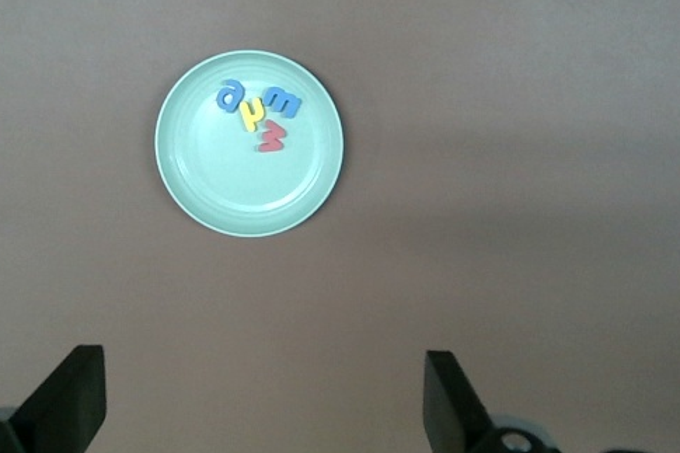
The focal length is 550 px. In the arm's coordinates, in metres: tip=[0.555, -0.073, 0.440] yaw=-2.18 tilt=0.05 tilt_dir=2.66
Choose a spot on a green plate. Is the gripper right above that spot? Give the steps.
Green plate: at (247, 183)
Going straight down, the gripper lands at: (288, 172)
Gap right in the picture ~ -0.046 m
Gap up in the picture ~ -0.011 m
Picture right, in the arm's axes = (cos(yaw), sin(yaw)) = (cos(-2.18), sin(-2.18)) = (-0.572, -0.820)
Picture up, in the arm's axes = (-sin(yaw), cos(yaw)) = (0.820, -0.572)
Move = gap right * picture right + gap up * picture up = -0.046 * (-0.572, -0.820) + (-0.011) * (0.820, -0.572) = (0.017, 0.044) m
Goal = tip + move = (0.555, -0.073) + (0.017, 0.044) = (0.572, -0.029) m
Length of the move = sqrt(0.017**2 + 0.044**2) = 0.047 m
Lined up (within 0.02 m)? 0.047 >= 0.02, so no
